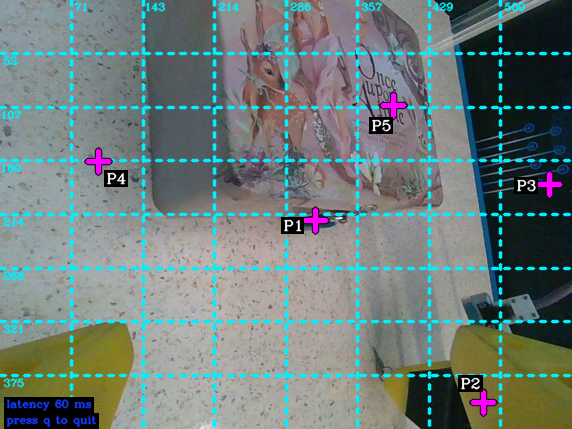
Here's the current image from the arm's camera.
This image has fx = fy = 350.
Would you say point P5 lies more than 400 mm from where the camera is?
no

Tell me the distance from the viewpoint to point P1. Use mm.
269 mm from the camera.

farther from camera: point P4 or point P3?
Point P3, I'd say.

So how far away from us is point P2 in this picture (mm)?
About 79 mm.

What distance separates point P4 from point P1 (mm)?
152 mm or so.

